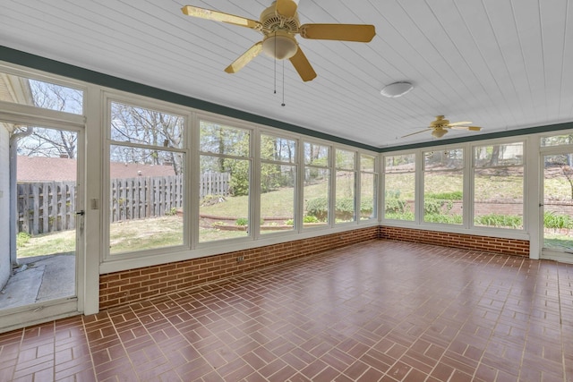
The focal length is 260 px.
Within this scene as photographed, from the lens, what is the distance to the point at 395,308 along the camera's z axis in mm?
3012

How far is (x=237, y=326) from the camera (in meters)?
2.61

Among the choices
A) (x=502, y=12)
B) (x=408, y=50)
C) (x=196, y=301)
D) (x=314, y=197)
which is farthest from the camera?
(x=314, y=197)

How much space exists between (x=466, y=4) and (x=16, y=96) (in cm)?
413

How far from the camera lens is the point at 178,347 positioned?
7.41 ft

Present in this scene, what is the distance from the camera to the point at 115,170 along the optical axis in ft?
10.4

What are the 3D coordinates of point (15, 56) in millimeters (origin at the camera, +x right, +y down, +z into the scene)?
(-2672, -1325, 2537)

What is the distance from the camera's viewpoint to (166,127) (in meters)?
3.58

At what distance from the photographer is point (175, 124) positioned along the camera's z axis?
366 cm

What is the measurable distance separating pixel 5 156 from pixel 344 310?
3.93 meters

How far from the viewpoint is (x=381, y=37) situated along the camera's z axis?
234 centimetres

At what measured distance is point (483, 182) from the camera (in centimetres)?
601

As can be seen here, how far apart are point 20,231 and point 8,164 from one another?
0.70 m

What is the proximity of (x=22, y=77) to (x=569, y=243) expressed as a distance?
29.1ft

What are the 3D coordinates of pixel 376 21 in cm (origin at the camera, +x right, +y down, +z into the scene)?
(75, -141, 213)

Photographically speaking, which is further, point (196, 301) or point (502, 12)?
point (196, 301)

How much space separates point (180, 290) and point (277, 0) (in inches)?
141

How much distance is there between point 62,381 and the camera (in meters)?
1.86

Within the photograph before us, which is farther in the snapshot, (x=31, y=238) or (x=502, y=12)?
(x=31, y=238)

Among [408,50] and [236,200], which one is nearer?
[408,50]

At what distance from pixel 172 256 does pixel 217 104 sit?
2388mm

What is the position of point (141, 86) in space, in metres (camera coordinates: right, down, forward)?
(-1.86, -1.35, 3.31)

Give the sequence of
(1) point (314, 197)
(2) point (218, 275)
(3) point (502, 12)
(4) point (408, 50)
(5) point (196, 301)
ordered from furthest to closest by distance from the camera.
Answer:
(1) point (314, 197) → (2) point (218, 275) → (5) point (196, 301) → (4) point (408, 50) → (3) point (502, 12)
